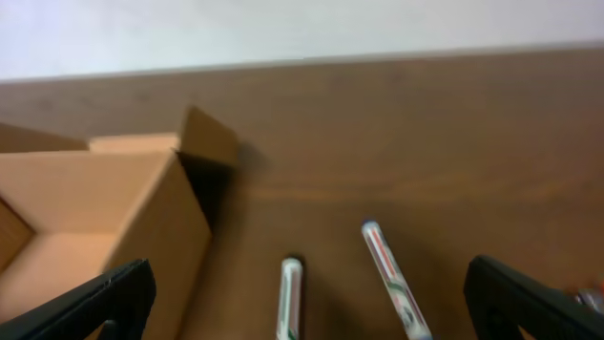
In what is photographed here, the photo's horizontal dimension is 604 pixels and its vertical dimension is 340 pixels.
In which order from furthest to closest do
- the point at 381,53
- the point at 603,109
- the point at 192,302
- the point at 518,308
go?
1. the point at 381,53
2. the point at 603,109
3. the point at 192,302
4. the point at 518,308

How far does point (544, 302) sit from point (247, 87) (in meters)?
0.489

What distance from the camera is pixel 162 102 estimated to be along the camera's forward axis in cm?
49.3

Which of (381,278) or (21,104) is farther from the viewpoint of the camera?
(21,104)

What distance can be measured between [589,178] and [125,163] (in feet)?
1.376

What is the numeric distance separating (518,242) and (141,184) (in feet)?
1.032

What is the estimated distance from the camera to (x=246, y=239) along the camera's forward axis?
283 mm

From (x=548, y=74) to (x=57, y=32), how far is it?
0.816 meters

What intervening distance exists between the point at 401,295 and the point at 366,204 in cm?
10.1

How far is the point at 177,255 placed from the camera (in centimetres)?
22.9

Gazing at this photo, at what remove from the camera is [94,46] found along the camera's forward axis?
0.562 meters

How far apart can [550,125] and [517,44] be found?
0.745 ft

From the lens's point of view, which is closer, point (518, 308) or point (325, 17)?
point (518, 308)

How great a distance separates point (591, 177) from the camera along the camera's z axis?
299 millimetres

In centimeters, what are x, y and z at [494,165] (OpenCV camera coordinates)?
(20.2, -0.4, 32.2)

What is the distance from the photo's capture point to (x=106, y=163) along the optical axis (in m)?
0.240

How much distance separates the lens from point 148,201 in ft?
0.648

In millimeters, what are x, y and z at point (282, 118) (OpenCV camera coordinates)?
(-26, -70, 426)

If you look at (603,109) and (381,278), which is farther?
(603,109)

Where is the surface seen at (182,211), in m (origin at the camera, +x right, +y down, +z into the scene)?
(-0.092, 0.032, 0.239)

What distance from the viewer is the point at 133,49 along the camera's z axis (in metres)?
0.559

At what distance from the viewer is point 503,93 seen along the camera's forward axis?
0.423m

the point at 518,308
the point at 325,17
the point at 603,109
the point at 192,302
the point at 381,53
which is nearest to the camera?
the point at 518,308
